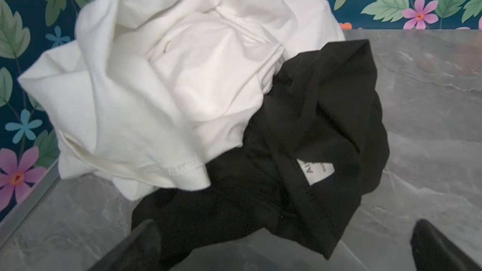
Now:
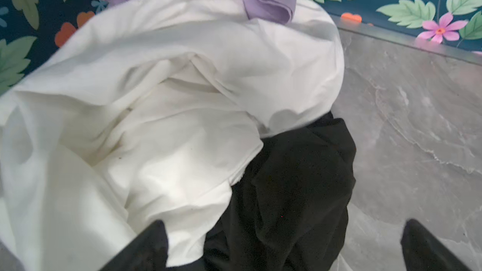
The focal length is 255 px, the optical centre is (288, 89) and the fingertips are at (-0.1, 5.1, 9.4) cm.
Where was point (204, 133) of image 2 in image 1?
[232, 37]
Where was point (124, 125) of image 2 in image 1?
[169, 35]
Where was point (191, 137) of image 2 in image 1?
[222, 40]
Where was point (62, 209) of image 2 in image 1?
[119, 71]
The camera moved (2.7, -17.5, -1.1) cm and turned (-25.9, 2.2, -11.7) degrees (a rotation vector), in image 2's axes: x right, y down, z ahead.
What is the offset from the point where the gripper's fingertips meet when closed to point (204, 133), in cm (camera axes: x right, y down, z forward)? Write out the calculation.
Match in image 1: (232, 37)
Lens distortion: small
With the camera's turn undone = (232, 37) rotated by (25.9, -2.2, 11.7) degrees = (235, -122)
Shift in y = -122 - 133 = -255 px
Pixels from centre = -122 - 89 = -211 px
Depth = (focal length * move down - pixels from centre * move ahead) / shift = (255 * (-17.5) - (-211) * (-1.1)) / (-255) = (-4462.5 - 232.1) / (-255) = -4694.6 / (-255) = 18.4 cm
Right of the camera ~ -6.0 cm
Down from the camera ~ 2.9 cm
From the fingertips = (right, down, depth) - fingertips = (-6.0, 2.9, 18.4) - (-0.1, 5.1, 9.4) = (-5.9, -2.2, 9.0) cm
Between the fingers? no
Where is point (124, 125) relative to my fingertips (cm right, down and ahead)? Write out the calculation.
Match in image 1: (169, 35)
Lens distortion: small
With the camera's turn undone = (169, 35) rotated by (25.9, -2.2, 11.7) degrees = (154, -147)
Shift in y = -147 - 125 = -272 px
Pixels from centre = -147 - 89 = -236 px
Depth = (focal length * move down - pixels from centre * move ahead) / shift = (255 * (-17.5) - (-236) * (-1.1)) / (-272) = (-4462.5 - 259.6) / (-272) = -4722.1 / (-272) = 17.4 cm
Right of the camera ~ -11.1 cm
Down from the camera ~ 2.3 cm
From the fingertips = (right, down, depth) - fingertips = (-11.1, 2.3, 17.4) - (-0.1, 5.1, 9.4) = (-11.0, -2.8, 8.0) cm
Between the fingers? no
